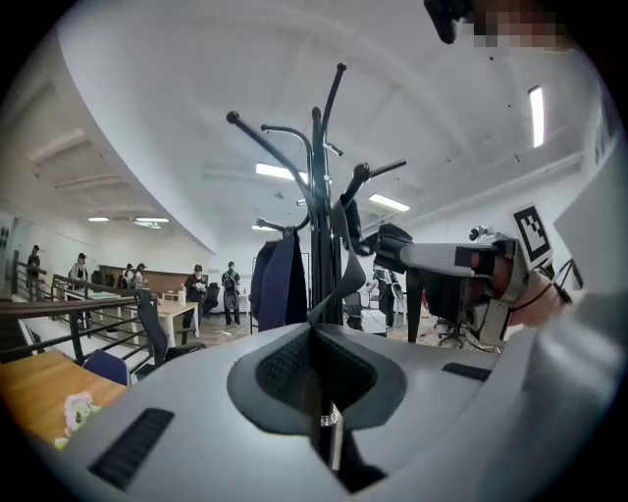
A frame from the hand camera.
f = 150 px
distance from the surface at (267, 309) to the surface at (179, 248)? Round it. Approx. 549 centimeters.
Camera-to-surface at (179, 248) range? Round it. Approx. 380 centimeters.
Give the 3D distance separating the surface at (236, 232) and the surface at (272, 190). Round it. Approx. 228 centimeters.
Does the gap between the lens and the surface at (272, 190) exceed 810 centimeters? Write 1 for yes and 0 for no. 0
